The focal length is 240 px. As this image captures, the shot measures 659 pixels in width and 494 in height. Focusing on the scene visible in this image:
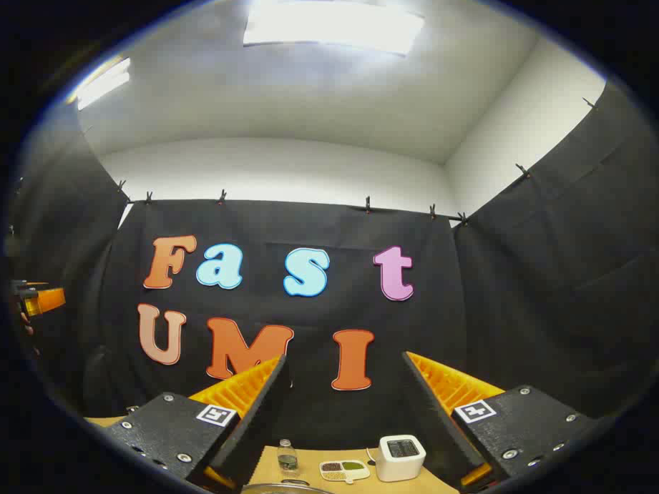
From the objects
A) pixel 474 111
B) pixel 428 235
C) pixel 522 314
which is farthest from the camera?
pixel 474 111

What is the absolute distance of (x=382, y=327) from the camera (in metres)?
0.791

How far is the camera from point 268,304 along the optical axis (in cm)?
79.2

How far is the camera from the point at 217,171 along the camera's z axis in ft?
5.529

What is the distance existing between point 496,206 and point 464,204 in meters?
1.072

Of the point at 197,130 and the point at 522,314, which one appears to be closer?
the point at 522,314

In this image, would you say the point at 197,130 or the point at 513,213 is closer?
the point at 513,213

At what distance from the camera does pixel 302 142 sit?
1.984m

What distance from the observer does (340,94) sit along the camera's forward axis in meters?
1.506

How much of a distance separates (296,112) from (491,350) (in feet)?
7.582

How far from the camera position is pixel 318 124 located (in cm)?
185.5

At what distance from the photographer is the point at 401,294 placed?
85.7 cm

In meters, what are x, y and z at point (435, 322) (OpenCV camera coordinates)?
(0.427, 0.346, 0.803)

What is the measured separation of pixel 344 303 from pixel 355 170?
1.560m

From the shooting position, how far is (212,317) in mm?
734

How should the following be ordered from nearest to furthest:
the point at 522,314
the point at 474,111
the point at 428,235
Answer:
the point at 522,314 < the point at 428,235 < the point at 474,111

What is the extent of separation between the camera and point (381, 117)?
1.751 m

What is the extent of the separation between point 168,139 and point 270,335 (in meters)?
2.470

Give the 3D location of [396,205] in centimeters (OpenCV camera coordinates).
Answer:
(57.7, -41.2, 188.0)

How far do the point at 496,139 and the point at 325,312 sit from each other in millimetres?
1968

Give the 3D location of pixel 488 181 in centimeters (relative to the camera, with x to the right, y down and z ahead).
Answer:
(127.1, -62.6, 144.8)

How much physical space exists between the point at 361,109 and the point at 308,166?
30.49 inches

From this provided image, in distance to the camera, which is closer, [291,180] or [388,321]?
[388,321]
